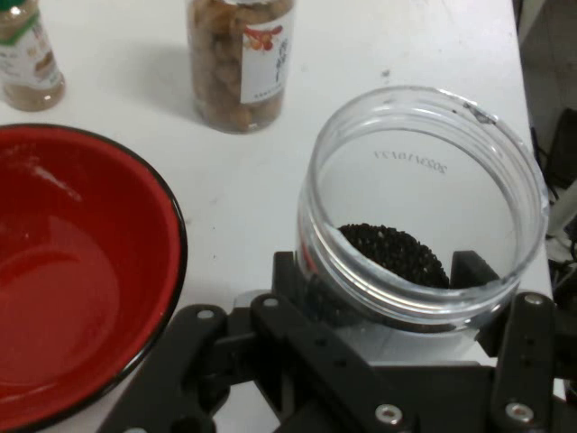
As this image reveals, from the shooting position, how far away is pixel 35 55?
328mm

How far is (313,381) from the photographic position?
106 millimetres

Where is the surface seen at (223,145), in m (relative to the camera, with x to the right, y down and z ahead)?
(-0.044, -0.047, 0.362)

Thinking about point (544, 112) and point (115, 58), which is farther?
point (544, 112)

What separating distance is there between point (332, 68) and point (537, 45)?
1.068m

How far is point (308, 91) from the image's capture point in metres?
0.395

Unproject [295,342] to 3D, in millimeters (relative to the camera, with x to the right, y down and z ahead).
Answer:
(1, 27, 115)

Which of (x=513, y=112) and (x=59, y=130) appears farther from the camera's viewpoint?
(x=513, y=112)

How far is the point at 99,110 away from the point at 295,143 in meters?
0.132

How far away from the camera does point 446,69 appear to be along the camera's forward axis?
420mm

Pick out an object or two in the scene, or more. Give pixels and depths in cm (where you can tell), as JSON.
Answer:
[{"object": "bottle", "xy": [28, 53], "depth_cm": 32.4}, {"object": "jar", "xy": [424, 179]}, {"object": "bowl", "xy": [72, 271], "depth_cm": 29.9}]

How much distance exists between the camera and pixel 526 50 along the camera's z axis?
126.8 cm

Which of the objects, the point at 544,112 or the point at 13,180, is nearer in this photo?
the point at 13,180

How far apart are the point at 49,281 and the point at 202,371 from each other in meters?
0.201

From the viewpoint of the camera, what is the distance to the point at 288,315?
0.444 ft

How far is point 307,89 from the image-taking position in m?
0.396

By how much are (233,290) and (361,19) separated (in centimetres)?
25.7

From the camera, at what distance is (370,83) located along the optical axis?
0.405m
